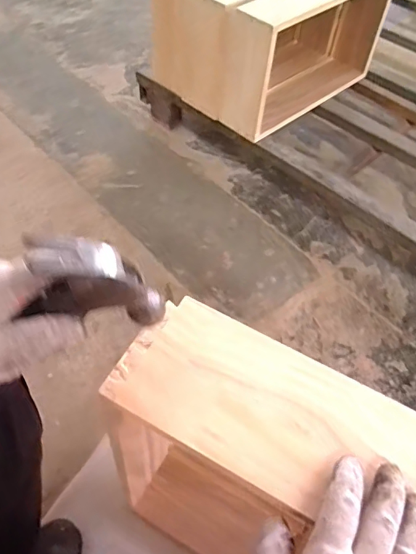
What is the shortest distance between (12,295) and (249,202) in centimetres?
91.8

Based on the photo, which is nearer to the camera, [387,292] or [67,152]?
[387,292]

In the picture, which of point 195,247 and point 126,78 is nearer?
point 195,247

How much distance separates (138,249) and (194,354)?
0.648m

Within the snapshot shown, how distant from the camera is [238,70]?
1.001 meters

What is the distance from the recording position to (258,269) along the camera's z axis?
1.014 metres

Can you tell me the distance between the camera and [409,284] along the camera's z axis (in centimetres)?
102.7

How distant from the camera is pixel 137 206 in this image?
1.122 metres

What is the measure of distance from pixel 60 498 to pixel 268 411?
48.8 cm

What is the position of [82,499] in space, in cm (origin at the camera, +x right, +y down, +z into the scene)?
(-18.8, 33.5, 73.8)

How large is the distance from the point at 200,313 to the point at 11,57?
1.339 m

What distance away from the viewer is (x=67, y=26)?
159.7 cm

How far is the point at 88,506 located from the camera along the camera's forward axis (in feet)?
2.416

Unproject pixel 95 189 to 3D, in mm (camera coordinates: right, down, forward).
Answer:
(-267, -208, 1141)

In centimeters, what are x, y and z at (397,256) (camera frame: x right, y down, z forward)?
(41.6, -4.5, 106.7)

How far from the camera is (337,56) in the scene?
128.7 cm

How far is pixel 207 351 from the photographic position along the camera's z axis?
41.4cm

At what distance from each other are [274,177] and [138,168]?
34.2cm

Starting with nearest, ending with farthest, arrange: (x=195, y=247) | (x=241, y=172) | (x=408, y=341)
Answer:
1. (x=408, y=341)
2. (x=195, y=247)
3. (x=241, y=172)

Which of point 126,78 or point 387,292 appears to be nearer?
point 387,292

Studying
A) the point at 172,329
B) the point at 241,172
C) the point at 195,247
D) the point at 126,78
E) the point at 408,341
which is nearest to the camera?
the point at 172,329

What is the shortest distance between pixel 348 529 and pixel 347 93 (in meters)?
1.164

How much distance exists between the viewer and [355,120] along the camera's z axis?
4.006 ft
